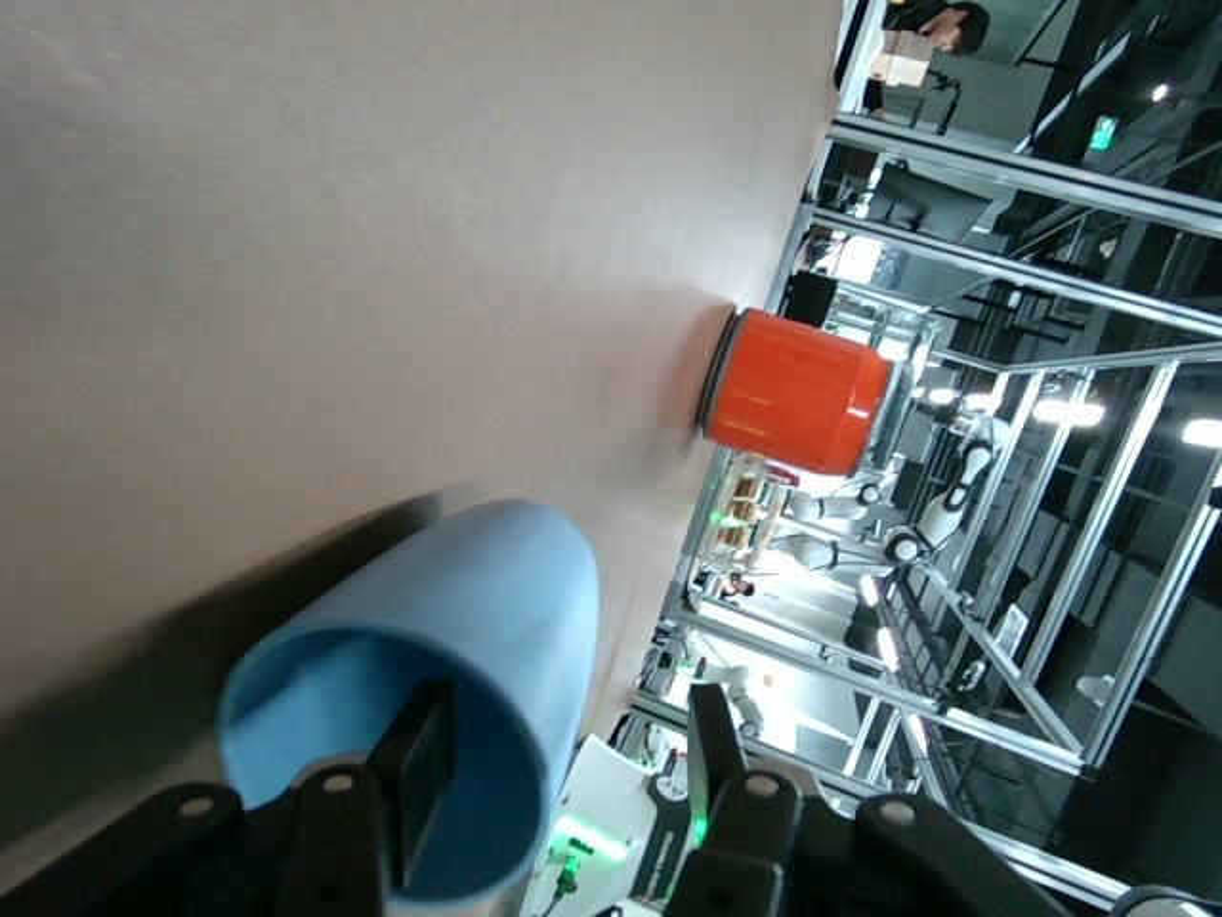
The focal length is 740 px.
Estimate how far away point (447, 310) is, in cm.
20.9
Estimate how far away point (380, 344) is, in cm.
18.2
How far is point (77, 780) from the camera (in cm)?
13.2
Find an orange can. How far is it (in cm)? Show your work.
Pixel: (795, 392)
Endpoints: (772, 457), (815, 329)
Apparent span = √((815 - 772)² + (457 - 329)²) = 135 px
Physical span ≈ 16.4 cm
Depth = focal length · physical span / apparent span = 740 · 16.4 / 135 = 89.9 cm
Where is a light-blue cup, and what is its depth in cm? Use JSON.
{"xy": [482, 602], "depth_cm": 16.7}
